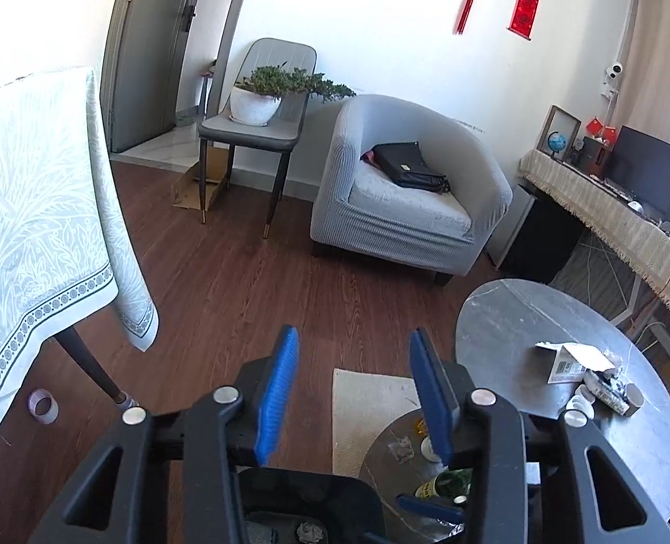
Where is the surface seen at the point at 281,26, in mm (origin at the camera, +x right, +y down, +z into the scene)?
(-286, -1189, 1230)

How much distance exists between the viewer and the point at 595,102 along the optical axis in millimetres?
1269

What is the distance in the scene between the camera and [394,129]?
4.610ft

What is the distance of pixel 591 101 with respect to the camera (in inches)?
50.14

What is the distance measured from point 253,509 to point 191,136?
2.504 meters

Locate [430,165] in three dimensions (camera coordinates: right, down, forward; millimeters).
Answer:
(445, -493, 1401)

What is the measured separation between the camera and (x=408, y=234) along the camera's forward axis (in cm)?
116.2

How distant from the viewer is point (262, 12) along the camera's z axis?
1183 mm

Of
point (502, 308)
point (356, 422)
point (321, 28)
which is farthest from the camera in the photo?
point (321, 28)

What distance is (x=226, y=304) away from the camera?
39.52 inches

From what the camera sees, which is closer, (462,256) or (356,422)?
(356,422)

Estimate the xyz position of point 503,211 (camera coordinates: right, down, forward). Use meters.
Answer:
(0.624, -0.221, 1.069)

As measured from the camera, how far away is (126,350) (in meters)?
0.750

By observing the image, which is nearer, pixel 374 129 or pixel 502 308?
pixel 502 308

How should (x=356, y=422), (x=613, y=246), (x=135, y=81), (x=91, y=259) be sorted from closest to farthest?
(x=91, y=259)
(x=356, y=422)
(x=613, y=246)
(x=135, y=81)

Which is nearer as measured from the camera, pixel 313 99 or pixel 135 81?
pixel 313 99

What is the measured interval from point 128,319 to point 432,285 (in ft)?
4.007

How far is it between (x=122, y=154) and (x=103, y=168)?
191.8 cm

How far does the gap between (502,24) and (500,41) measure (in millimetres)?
99

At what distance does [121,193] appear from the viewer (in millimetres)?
1359

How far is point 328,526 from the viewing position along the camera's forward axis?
521mm

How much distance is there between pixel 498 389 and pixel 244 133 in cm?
116.7

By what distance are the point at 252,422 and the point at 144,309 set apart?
0.454 meters
